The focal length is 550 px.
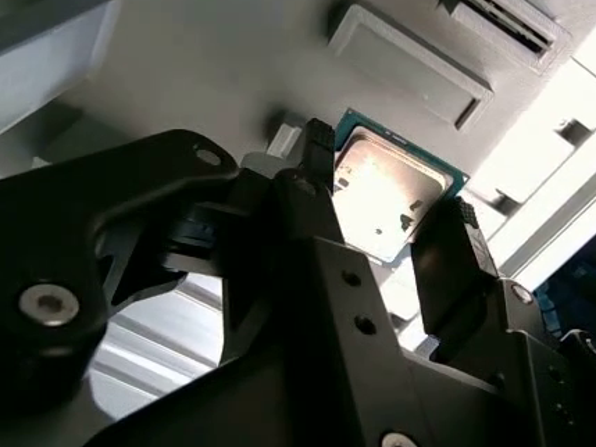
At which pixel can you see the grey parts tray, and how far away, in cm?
(227, 25), 19.5 cm

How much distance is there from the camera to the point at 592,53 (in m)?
0.192

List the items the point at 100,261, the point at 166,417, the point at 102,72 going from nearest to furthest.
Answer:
the point at 166,417
the point at 100,261
the point at 102,72

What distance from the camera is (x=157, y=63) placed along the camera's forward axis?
0.205 metres

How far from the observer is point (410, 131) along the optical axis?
8.09 inches

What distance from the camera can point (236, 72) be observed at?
0.203 metres

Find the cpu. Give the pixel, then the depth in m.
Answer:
(385,190), 0.147 m

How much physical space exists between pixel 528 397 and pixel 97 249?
0.234ft

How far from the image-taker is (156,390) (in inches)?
12.31

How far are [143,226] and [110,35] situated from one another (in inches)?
5.12

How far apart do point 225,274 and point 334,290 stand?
0.117 ft

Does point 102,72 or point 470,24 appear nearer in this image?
point 470,24

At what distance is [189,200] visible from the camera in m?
0.104

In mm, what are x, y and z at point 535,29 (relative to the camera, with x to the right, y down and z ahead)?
(71, -58, 161)

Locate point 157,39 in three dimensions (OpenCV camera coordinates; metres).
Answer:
(-0.049, -0.065, 0.201)

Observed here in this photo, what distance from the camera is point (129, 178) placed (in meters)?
0.095

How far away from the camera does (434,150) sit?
20.9cm

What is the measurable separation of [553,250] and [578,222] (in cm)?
1.6

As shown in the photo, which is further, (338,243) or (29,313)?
(338,243)
